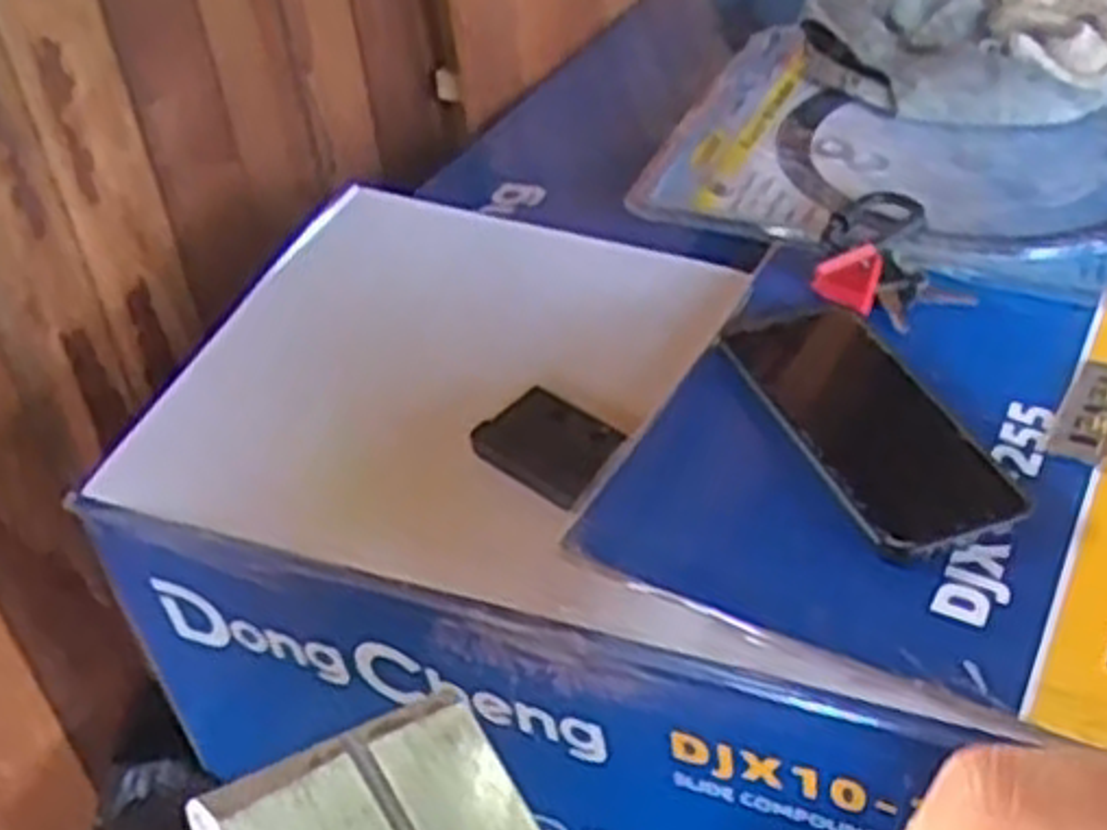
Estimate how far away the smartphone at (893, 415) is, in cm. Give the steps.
Opposite edges: (758, 320), (970, 541)
Physical size parallel to the image plane ≈ 14.1 cm
Size in the image = √((970 − 758)² + (541 − 320)²) = 306 px
Focal length ≈ 1300 px
Distance from the camera = focal length × physical size ÷ size in the image = 1300 × 14.1 ÷ 306 = 59.9 cm
